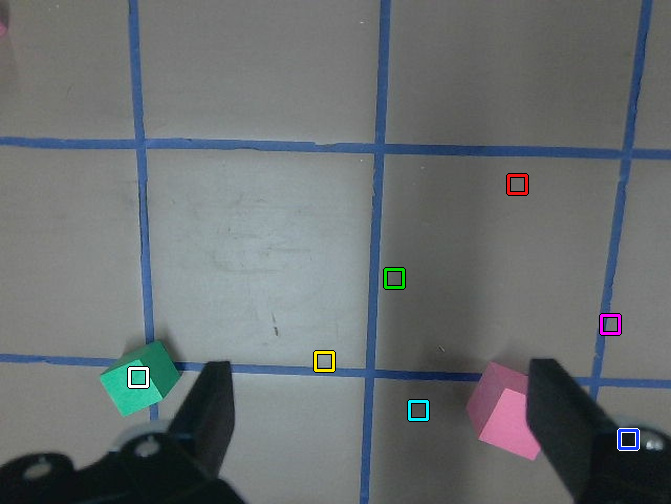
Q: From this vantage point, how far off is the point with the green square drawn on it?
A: approx. 51 cm
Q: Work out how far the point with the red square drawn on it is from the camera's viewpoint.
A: approx. 49 cm
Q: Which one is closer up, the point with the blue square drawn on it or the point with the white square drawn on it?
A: the point with the blue square drawn on it
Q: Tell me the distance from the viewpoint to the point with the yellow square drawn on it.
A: approx. 53 cm
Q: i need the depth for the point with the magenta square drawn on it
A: approx. 51 cm
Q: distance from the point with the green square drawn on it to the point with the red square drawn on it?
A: approx. 15 cm
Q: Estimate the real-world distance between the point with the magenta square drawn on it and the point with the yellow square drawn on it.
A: approx. 30 cm
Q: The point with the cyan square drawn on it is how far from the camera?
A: approx. 54 cm
